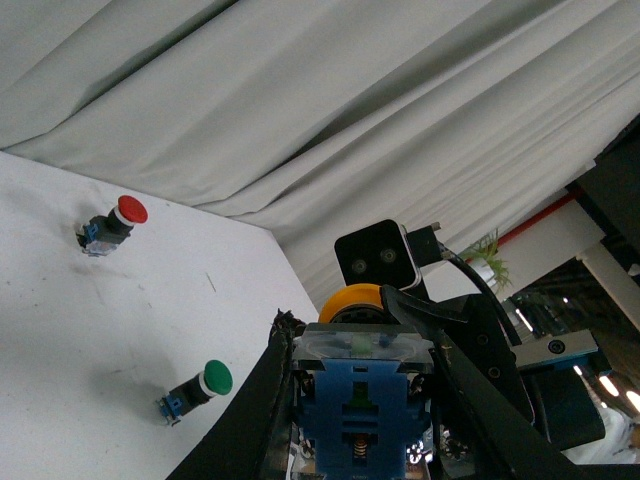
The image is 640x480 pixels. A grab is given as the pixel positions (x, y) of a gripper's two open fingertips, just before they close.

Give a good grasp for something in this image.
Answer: [[98, 203], [135, 240]]

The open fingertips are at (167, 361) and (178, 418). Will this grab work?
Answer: No

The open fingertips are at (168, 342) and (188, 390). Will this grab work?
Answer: No

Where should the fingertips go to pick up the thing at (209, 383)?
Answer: [[185, 364], [213, 415]]

